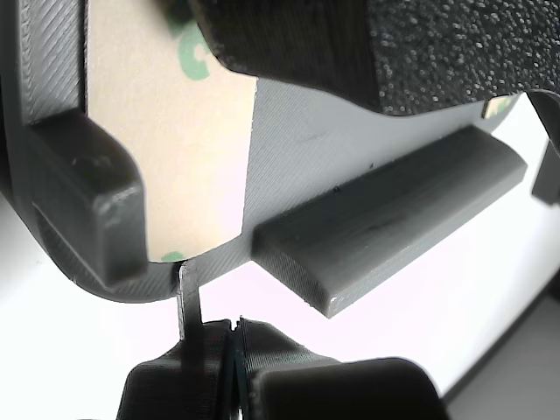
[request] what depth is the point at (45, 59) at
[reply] Somewhere near 66 mm.
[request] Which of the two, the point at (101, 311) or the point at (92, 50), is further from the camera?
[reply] Looks like the point at (101, 311).
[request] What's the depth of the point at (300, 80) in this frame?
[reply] The camera is 68 mm from the point at (300, 80).
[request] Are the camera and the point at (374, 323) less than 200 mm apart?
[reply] no
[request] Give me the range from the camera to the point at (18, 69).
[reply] Somewhere near 64 mm.
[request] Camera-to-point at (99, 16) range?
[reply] It's roughly 68 mm from the lens.
